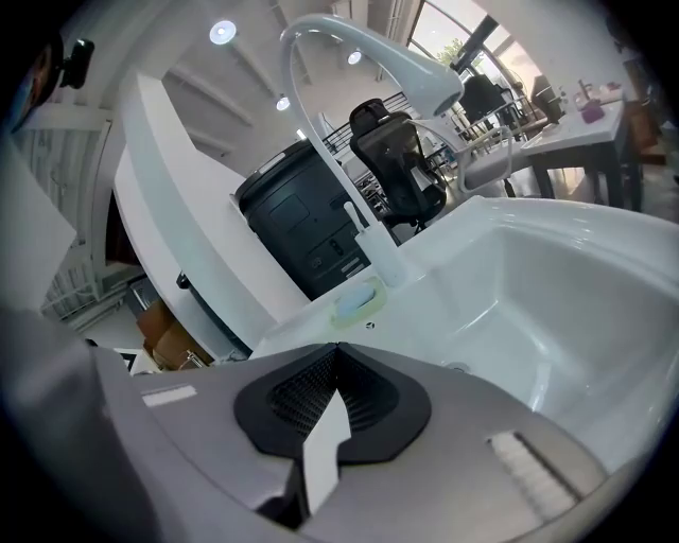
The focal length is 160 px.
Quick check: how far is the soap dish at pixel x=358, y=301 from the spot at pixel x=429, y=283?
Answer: ~5.4 inches
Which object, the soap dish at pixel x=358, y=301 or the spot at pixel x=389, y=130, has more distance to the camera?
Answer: the spot at pixel x=389, y=130
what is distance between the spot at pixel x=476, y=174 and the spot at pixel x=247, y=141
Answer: ~232.6 inches
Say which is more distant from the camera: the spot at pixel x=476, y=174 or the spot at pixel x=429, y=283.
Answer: the spot at pixel x=476, y=174
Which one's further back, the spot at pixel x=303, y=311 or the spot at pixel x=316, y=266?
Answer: the spot at pixel x=316, y=266
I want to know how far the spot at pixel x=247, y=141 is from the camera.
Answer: ~150.1 inches
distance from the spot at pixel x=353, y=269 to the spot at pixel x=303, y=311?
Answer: ~14.5 inches
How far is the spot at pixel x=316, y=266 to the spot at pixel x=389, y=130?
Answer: ~35.3 inches
